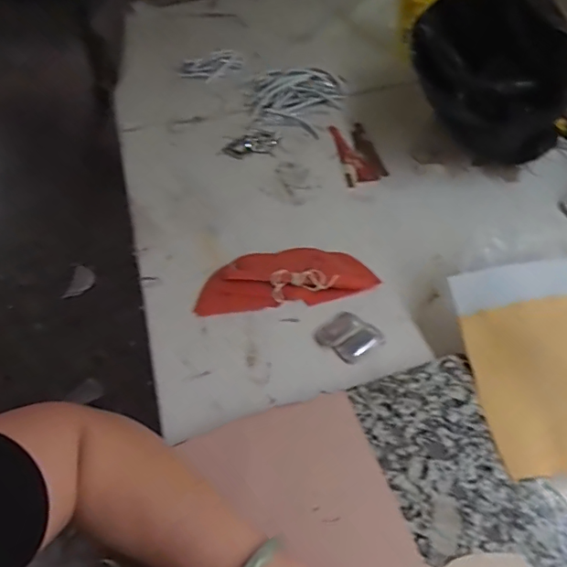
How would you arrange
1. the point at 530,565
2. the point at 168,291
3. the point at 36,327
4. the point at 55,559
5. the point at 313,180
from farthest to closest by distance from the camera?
the point at 36,327 → the point at 55,559 → the point at 313,180 → the point at 168,291 → the point at 530,565

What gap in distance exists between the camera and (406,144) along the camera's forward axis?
2.440 ft

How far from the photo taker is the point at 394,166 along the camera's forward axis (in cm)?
72.2

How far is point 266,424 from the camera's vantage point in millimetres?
452

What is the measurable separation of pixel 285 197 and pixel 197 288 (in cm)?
17.6

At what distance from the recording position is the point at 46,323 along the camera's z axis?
1488 mm

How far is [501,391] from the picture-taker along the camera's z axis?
0.45 metres

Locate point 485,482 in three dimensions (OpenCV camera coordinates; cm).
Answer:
(15.9, 15.7, 41.0)

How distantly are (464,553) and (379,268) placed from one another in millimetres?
297

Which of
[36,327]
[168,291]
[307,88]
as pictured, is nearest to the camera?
[168,291]

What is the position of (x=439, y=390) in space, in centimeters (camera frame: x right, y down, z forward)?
(14.0, 9.6, 46.5)

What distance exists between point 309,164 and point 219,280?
0.24 metres

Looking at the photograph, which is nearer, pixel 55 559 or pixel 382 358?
pixel 382 358

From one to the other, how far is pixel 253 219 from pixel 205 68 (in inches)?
16.38

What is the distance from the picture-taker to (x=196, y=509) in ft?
1.19

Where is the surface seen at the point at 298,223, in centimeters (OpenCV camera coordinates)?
(1.9, -7.5, 65.2)

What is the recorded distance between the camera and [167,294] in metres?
0.59

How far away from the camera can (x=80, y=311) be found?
1541 millimetres

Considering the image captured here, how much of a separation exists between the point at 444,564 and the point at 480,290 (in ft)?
0.84

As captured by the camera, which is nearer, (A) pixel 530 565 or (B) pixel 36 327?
(A) pixel 530 565

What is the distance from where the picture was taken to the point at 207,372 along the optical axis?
0.52 m

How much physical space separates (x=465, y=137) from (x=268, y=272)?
294 mm

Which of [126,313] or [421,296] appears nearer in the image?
[421,296]
